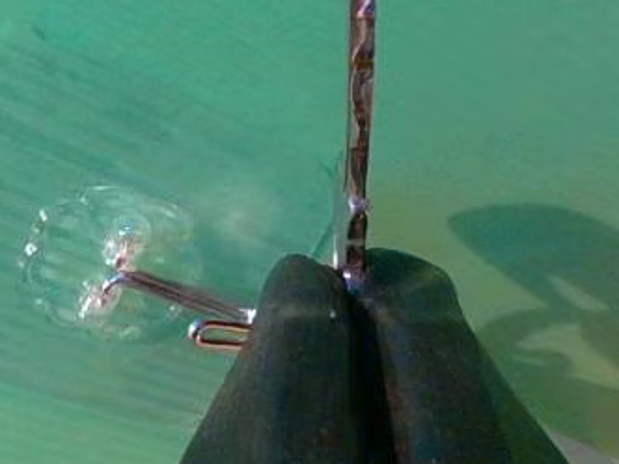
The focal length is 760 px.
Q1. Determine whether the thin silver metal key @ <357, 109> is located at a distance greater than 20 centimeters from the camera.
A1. no

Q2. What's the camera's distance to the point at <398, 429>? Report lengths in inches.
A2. 2.6 inches

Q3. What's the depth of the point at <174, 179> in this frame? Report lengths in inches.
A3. 4.4 inches

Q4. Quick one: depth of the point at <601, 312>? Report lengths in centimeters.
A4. 14.4 centimeters

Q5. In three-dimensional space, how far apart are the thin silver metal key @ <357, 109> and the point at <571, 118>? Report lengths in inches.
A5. 1.5 inches

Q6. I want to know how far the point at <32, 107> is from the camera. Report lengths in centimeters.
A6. 10.3 centimeters

